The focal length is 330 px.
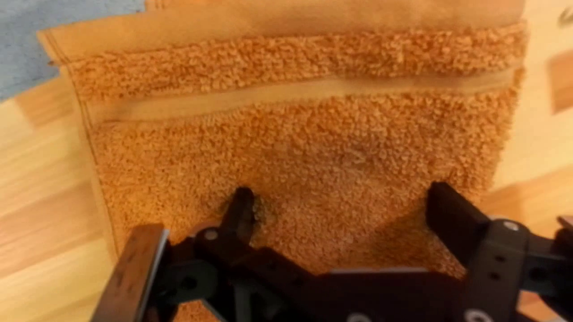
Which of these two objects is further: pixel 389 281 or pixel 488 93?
pixel 488 93

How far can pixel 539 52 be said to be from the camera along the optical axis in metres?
0.142

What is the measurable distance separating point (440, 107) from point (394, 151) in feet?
0.085

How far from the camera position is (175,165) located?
0.148 metres

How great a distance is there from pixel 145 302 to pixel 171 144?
0.077 meters

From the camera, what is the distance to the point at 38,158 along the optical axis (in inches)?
5.86

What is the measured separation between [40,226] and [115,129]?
6.9cm

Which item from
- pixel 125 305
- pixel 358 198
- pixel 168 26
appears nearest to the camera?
pixel 125 305

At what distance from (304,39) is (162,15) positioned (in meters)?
0.057

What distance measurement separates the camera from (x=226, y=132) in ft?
0.468

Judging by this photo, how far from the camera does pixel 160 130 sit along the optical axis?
14.3 cm

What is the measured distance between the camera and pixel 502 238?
0.101 m

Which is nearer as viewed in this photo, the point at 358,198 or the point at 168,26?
the point at 168,26

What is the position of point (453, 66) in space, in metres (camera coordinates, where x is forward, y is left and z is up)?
(0.133, -0.068, 0.038)

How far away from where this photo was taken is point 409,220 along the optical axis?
0.511 ft

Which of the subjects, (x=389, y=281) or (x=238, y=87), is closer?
(x=389, y=281)

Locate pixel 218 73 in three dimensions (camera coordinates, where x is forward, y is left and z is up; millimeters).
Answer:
(136, 28, 36)

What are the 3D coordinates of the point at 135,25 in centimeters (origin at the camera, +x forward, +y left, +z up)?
(12.9, 5.9, 5.3)

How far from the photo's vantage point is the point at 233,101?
14.1 cm

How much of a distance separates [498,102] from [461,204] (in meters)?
0.048

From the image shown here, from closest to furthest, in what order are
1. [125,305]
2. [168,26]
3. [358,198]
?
1. [125,305]
2. [168,26]
3. [358,198]

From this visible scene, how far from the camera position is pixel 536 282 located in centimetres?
10.6

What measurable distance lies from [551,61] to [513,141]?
0.123 feet
